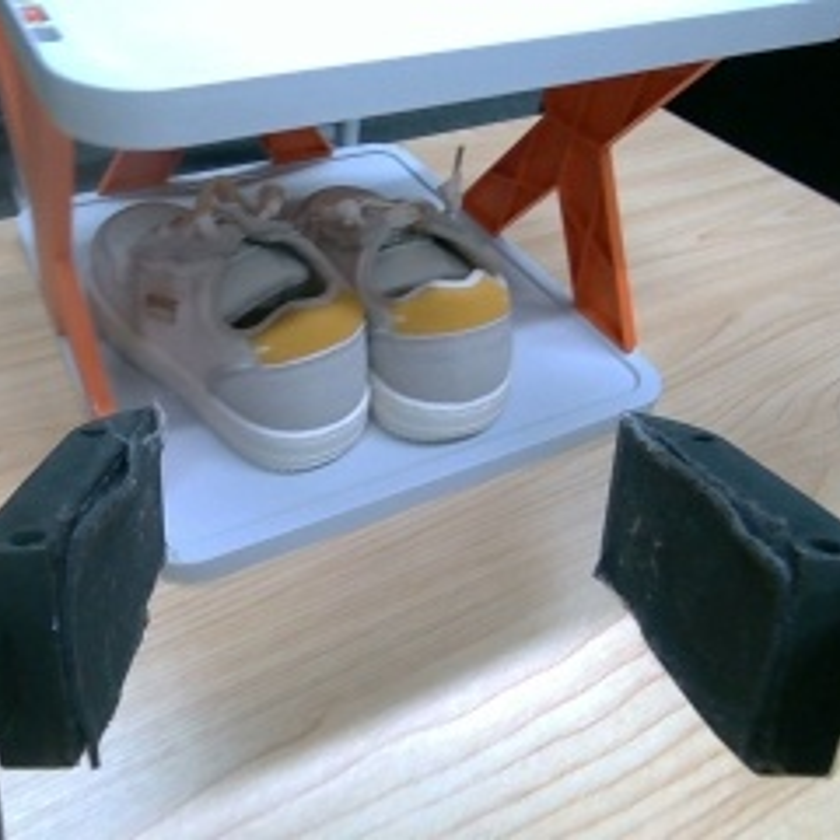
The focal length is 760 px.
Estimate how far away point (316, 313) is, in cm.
27.1
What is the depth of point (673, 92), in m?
0.294
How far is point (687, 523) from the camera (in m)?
0.083
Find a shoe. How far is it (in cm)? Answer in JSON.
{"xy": [225, 306], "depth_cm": 27.6}
